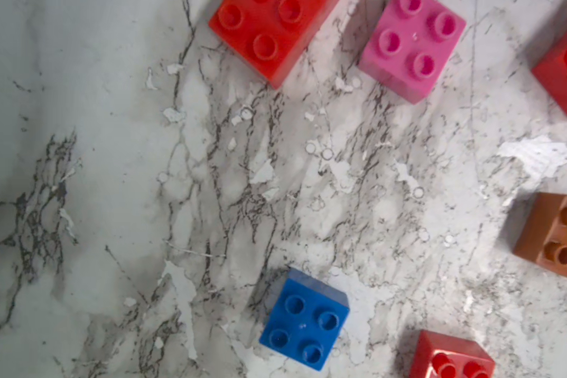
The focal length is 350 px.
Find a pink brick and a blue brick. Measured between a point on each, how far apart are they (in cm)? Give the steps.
Pink brick: pixel (417, 35), depth ≈ 13.9 cm
Blue brick: pixel (311, 310), depth ≈ 15.2 cm
Offset in the image plane ≈ 11.2 cm
Depth offset = 15.2 − 13.9 = 1.3 cm
Straight-line distance = √(offset in the image plane² + depth offset²) = √(11.2² + 1.3²) = 11.3 cm
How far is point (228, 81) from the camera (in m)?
0.15
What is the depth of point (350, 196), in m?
0.16
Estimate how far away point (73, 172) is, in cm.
15.4
